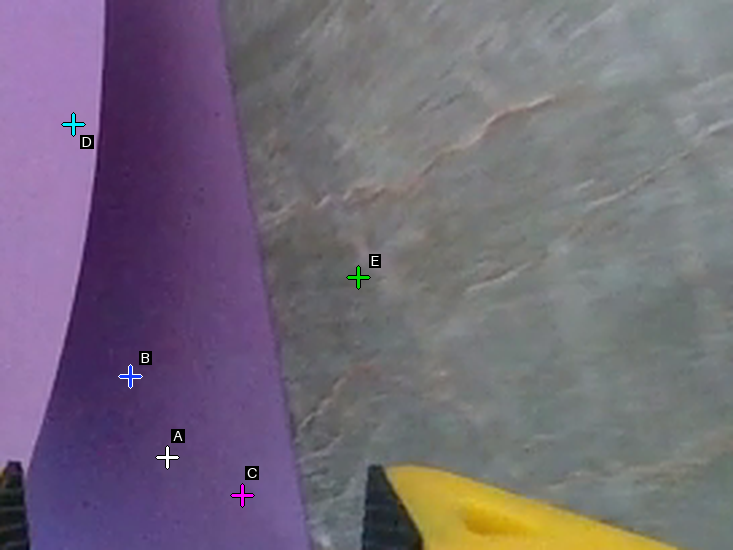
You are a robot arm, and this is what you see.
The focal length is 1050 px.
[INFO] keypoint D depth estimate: 18 cm
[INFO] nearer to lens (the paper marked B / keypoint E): keypoint E
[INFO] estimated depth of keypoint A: 20 cm
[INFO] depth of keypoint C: 19 cm
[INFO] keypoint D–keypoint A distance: 6 cm
